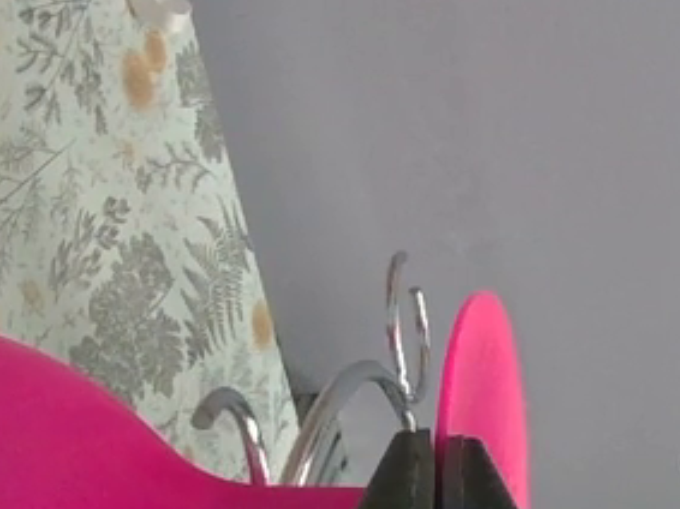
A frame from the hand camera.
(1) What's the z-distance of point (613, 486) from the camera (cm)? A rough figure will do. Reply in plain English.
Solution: The depth is 95 centimetres.
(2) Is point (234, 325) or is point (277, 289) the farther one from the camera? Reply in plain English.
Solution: That's point (277, 289).
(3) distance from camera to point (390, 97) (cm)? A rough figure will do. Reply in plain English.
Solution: It's about 85 centimetres away.
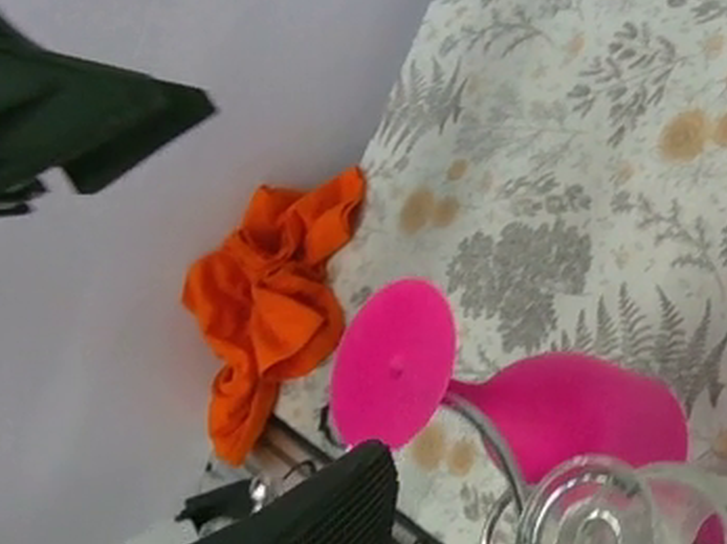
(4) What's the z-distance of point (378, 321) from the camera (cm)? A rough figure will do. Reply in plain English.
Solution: The depth is 39 centimetres.
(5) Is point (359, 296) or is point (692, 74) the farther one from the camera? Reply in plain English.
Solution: That's point (359, 296).
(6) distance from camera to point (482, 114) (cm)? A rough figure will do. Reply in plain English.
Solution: It's about 79 centimetres away.
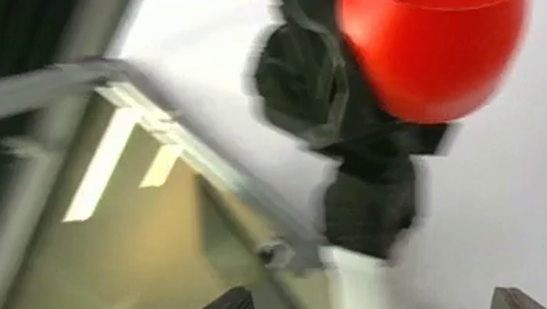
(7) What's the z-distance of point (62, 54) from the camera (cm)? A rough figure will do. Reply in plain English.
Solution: The depth is 296 centimetres.
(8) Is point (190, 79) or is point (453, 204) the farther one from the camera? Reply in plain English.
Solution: That's point (190, 79).
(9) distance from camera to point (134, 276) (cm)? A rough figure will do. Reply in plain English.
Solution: It's about 336 centimetres away.
